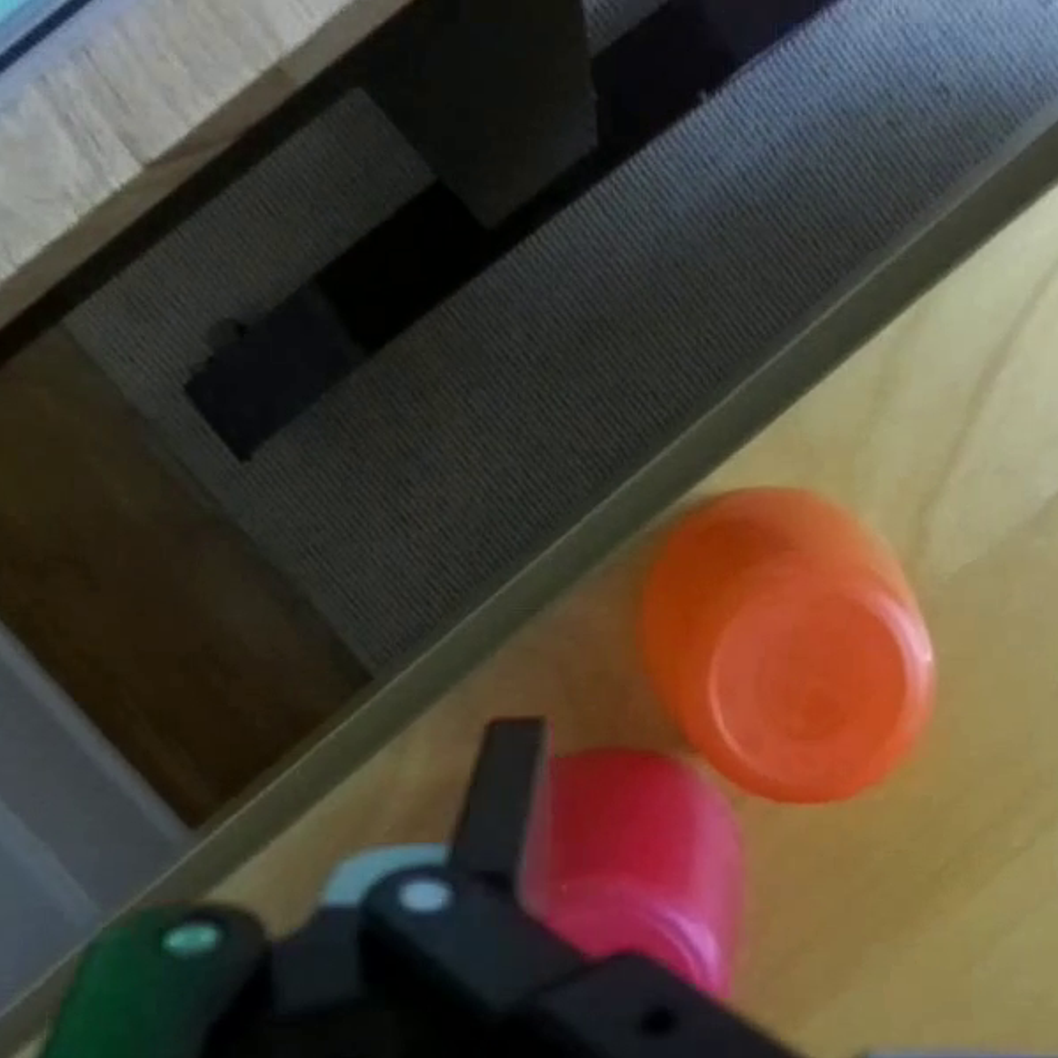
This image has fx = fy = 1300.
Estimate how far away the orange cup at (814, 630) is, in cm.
28.4
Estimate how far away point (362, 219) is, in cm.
108.2
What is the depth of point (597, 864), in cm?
30.3
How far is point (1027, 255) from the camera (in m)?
0.347
